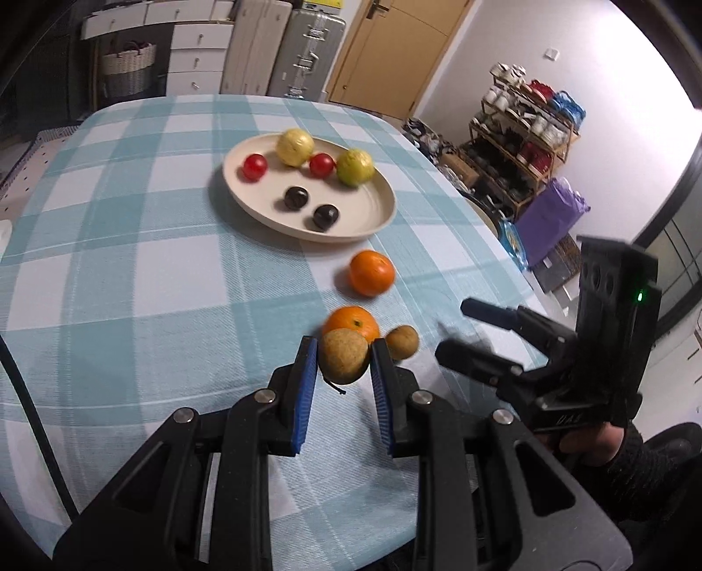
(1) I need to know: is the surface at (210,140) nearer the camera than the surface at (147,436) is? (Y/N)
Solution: N
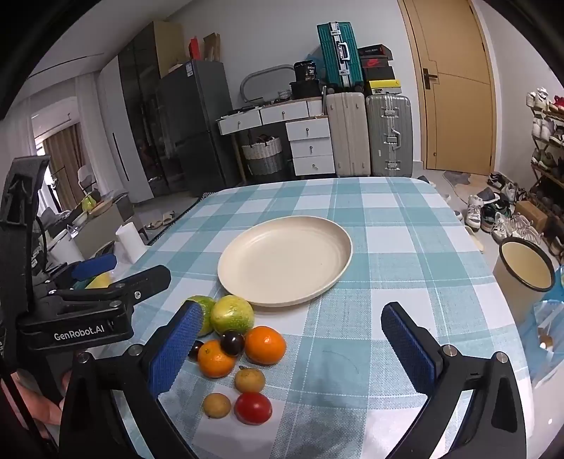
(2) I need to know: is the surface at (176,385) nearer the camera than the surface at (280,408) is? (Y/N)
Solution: N
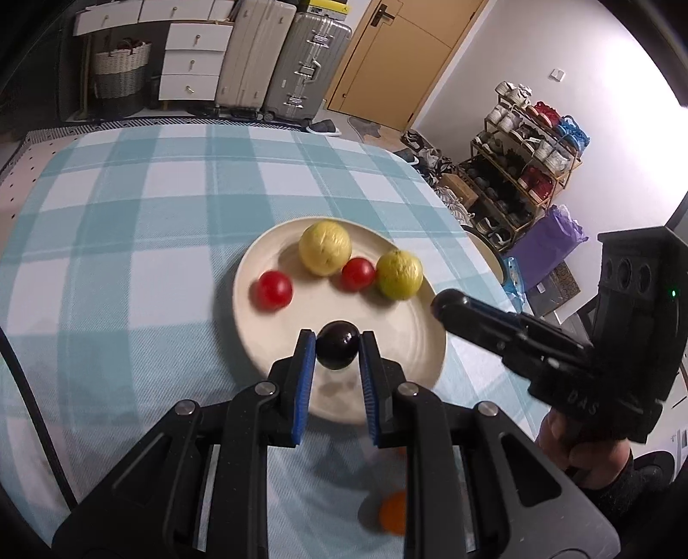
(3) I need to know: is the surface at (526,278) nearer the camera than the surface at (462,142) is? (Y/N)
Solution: Y
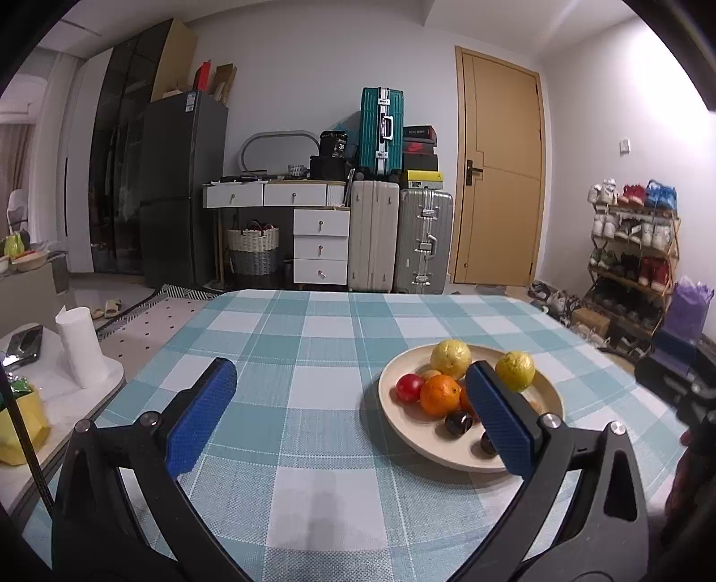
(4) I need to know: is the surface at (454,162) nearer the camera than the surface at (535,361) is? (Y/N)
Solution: N
